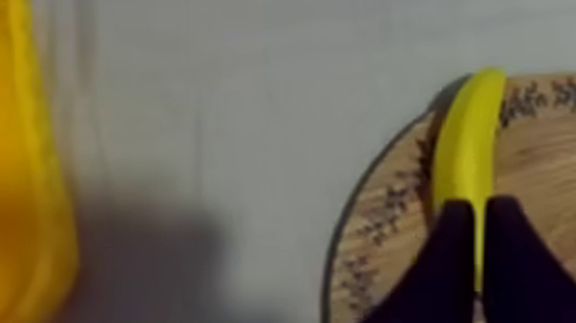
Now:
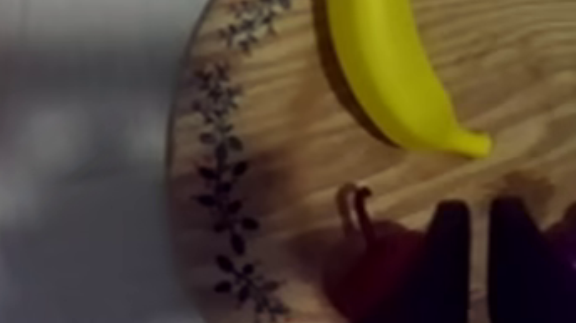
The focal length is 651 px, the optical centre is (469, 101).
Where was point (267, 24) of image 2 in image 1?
[391, 223]
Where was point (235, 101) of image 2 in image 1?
[373, 279]
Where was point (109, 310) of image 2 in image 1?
out of view
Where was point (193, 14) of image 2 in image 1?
[334, 220]
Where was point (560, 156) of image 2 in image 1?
out of view
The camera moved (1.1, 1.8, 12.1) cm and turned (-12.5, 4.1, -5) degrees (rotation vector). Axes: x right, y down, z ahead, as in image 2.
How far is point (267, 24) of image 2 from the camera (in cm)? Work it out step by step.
In image 1: (391, 223)
Lens distortion: too large to triangulate
Estimated depth ≈ 27.5 cm
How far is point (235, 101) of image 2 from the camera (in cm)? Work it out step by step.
In image 1: (373, 279)
Lens distortion: too large to triangulate
Estimated depth ≈ 26.8 cm
